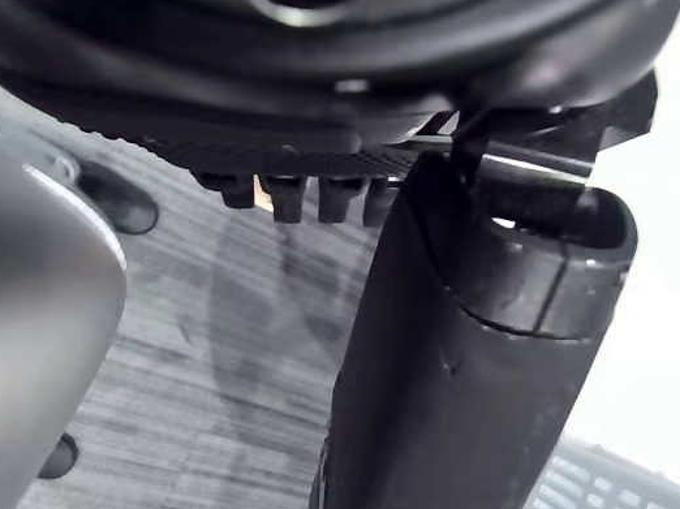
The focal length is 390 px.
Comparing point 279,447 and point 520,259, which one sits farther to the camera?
point 279,447

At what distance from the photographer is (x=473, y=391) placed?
0.152 feet

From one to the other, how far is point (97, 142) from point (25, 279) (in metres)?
0.503

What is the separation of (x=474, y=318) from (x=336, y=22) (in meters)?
0.035

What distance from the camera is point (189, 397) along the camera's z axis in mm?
631

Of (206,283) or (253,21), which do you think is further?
(206,283)

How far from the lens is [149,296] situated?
0.594 metres

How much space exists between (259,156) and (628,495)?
0.394m

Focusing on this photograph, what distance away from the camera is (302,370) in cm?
70.1

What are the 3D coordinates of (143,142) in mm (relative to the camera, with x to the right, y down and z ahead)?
(-34, -19, 67)

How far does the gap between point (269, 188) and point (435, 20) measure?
85mm

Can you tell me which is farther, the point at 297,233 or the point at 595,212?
the point at 297,233

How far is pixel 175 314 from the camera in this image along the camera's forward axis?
61.0cm

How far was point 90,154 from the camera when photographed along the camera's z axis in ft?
1.772

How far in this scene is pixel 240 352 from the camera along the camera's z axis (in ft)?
2.148

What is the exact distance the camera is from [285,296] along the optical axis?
2.211ft

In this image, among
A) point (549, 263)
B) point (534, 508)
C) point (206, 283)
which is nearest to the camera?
point (549, 263)

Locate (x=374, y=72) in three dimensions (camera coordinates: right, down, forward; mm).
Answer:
(4, -20, 45)

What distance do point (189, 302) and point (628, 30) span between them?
2.118 ft

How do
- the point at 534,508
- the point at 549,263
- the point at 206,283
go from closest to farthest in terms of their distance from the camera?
1. the point at 549,263
2. the point at 534,508
3. the point at 206,283

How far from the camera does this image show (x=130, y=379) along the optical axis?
59.5 cm

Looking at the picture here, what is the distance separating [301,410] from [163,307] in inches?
12.31

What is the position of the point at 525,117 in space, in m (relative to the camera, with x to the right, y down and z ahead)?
(0.023, -0.017, 0.049)
